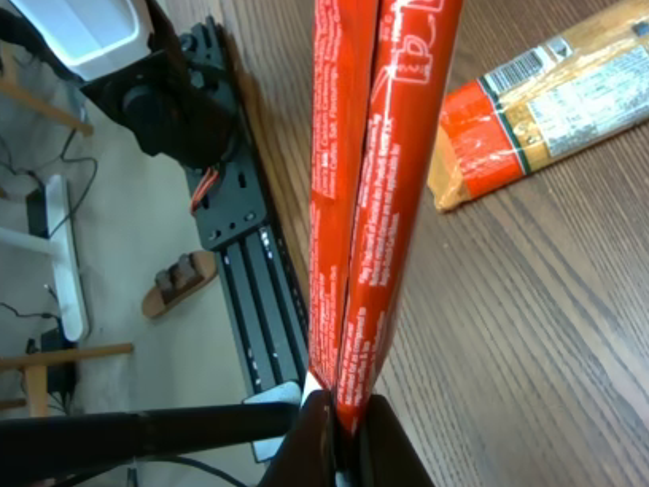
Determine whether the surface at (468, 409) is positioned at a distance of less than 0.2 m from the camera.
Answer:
Nope.
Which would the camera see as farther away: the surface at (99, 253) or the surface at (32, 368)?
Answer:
The surface at (99, 253).
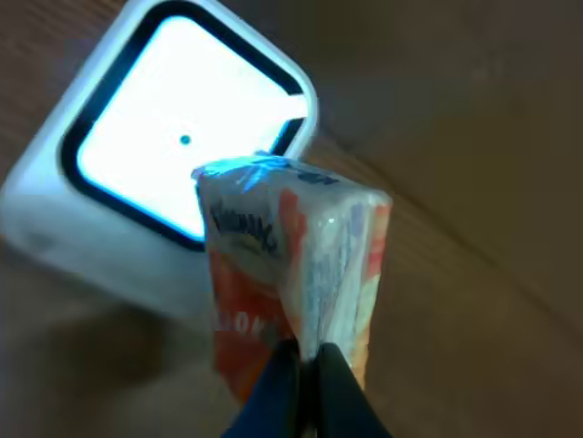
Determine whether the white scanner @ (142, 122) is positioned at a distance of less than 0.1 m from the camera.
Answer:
Nope.
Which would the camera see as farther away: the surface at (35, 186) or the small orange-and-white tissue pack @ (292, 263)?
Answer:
The surface at (35, 186).
